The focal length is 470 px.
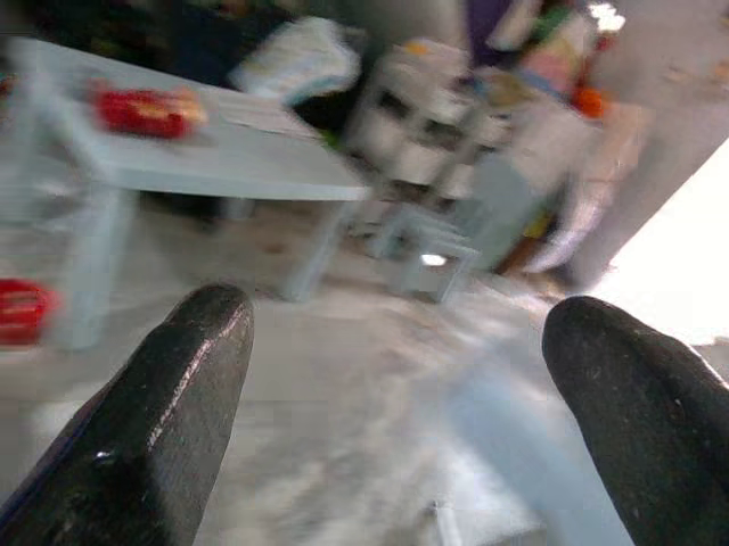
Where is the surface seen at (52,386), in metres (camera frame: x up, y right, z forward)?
(-0.225, -0.623, 0.913)

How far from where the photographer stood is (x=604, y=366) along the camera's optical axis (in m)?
0.081

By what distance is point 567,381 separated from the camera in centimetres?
9.2

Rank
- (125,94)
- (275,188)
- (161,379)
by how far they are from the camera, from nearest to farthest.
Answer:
(161,379) → (125,94) → (275,188)

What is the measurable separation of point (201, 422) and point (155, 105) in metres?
0.973

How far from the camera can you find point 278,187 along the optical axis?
3.471ft

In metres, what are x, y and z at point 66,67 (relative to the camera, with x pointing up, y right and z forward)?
(0.439, -0.642, 0.985)

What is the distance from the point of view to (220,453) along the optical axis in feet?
0.258

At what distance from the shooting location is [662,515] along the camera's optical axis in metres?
0.065

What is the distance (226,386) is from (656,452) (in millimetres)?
68

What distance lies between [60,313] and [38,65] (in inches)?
20.13

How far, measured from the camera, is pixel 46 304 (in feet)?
3.202

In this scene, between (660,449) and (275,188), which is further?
(275,188)

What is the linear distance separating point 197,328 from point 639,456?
0.072 meters

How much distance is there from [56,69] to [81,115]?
173mm

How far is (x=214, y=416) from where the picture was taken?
0.247 feet

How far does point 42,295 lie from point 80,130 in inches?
14.75

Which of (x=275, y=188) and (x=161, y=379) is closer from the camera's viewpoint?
(x=161, y=379)

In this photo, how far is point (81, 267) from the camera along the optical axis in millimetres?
898

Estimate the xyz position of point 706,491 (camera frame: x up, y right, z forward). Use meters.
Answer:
(-0.029, 0.045, 0.061)

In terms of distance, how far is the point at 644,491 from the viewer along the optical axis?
0.069m

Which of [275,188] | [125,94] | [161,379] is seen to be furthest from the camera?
[275,188]

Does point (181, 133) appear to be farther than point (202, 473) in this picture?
Yes
